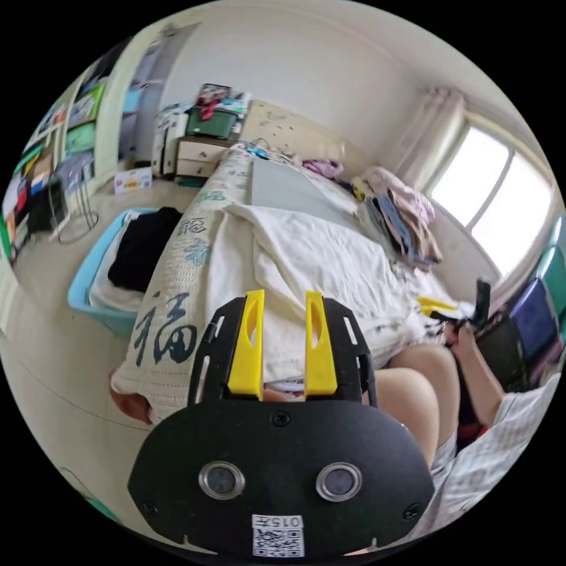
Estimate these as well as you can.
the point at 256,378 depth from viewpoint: 64 millimeters
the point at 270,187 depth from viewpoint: 626 millimeters
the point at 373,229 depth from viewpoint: 762 millimeters
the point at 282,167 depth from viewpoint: 1131 millimeters
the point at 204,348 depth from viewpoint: 75 millimeters
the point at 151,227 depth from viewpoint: 474 millimeters
